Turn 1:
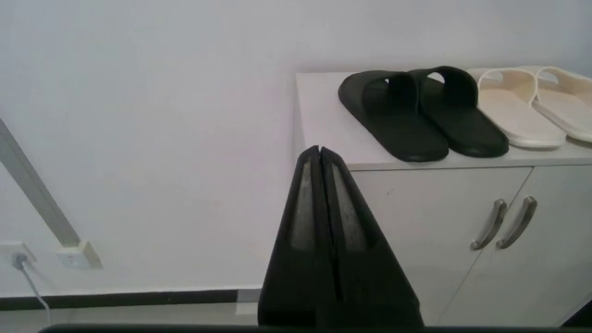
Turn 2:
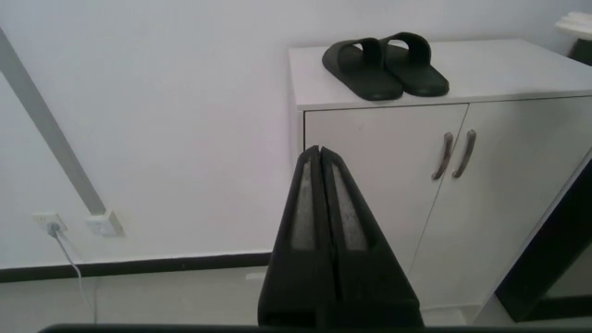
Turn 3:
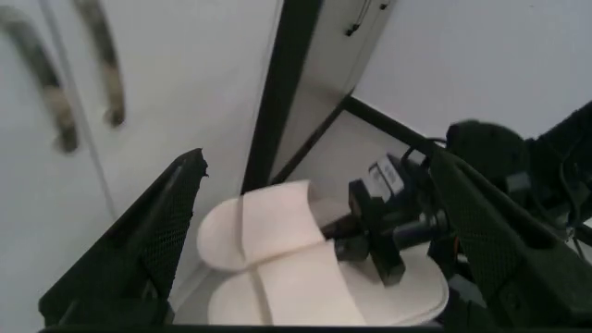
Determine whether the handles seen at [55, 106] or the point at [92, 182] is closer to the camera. Should be the handles seen at [55, 106].
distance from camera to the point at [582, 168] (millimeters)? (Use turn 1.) The point at [582, 168] sits about 332 mm away.
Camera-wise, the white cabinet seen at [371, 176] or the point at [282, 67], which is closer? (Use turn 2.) The white cabinet seen at [371, 176] is nearer.
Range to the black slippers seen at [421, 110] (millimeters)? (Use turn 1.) Estimated at 369 mm.
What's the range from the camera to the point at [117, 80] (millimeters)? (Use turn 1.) 501 mm.
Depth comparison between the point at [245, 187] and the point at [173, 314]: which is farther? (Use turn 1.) The point at [173, 314] is more distant.
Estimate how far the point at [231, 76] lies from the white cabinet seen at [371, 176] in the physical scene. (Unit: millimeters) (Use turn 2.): Around 365 mm, point to point.
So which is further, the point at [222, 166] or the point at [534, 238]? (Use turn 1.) The point at [222, 166] sits farther back.
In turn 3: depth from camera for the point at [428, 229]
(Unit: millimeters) Maybe 274 mm.
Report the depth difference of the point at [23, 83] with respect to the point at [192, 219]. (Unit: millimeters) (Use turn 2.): -247 mm, approximately.
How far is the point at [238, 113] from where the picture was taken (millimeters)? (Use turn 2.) The camera is 686 mm from the point at [238, 113].
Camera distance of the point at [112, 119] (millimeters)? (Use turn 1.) The point at [112, 119] sits about 540 mm away.
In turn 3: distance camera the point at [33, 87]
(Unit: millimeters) I'd say 165 mm.
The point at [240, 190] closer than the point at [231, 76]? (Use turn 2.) no
